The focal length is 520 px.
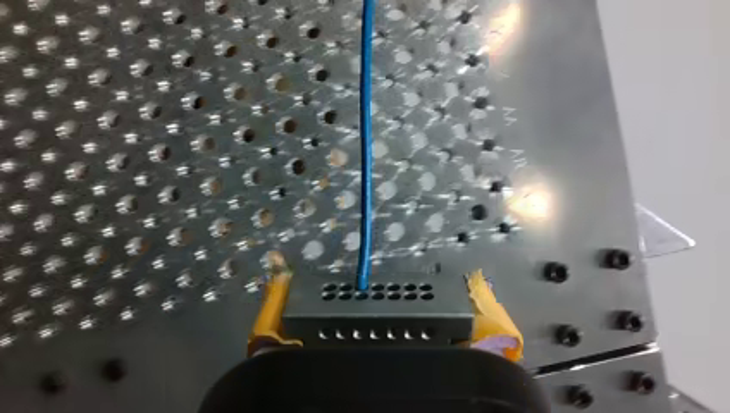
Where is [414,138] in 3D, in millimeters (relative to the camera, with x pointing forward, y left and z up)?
(243, -22, 39)

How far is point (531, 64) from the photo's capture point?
0.795 ft

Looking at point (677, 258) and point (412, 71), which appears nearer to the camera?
point (412, 71)

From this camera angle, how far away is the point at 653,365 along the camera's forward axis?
24.7 cm

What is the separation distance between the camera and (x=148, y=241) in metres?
0.24

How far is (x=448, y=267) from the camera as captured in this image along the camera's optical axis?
0.806 ft

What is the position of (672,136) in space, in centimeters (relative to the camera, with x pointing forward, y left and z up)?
(26.0, -15.3, 4.2)

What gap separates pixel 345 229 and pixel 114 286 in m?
0.11

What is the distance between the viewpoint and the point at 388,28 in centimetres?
24.1

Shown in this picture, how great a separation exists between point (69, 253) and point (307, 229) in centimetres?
11.2

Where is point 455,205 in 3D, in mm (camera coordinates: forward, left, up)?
(245, -42, 7)

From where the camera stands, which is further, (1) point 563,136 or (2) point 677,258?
(2) point 677,258

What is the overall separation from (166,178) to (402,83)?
11.9 cm

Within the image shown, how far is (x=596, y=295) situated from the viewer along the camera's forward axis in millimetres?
246

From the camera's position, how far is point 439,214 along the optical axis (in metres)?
0.24

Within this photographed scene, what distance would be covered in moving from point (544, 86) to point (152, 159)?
186 millimetres

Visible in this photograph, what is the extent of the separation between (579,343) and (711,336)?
79 millimetres

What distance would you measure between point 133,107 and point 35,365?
131 millimetres

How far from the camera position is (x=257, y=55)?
0.794 ft

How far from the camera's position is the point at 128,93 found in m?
0.24
